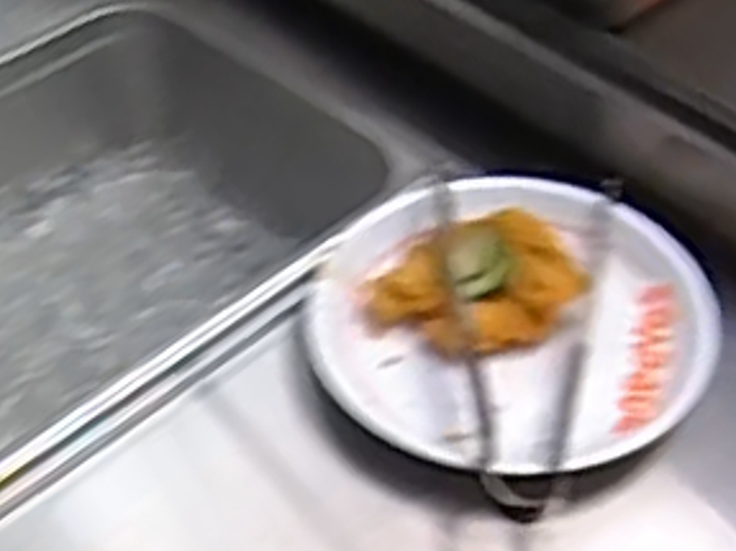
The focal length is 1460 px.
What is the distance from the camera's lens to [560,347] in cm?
78.4

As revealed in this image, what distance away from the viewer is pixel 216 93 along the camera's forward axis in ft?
3.406

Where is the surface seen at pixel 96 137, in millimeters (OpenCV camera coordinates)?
(-207, -105, 1100)

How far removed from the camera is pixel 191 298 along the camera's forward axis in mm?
996

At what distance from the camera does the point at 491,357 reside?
792 mm

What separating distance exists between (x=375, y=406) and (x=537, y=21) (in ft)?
0.930

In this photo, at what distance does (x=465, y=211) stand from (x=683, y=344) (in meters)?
0.144

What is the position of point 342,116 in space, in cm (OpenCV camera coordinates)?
(-1.7, -10.6, 96.1)

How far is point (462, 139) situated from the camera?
1.045 m

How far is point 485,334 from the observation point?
81.1cm

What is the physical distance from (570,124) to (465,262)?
168 millimetres

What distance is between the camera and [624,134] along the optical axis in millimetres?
900

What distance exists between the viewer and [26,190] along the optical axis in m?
1.057

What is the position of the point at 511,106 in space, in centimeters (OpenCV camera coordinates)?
(9.6, -11.4, 97.6)

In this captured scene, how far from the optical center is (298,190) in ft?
3.427

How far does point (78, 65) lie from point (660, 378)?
50.8cm

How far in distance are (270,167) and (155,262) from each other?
11.0cm
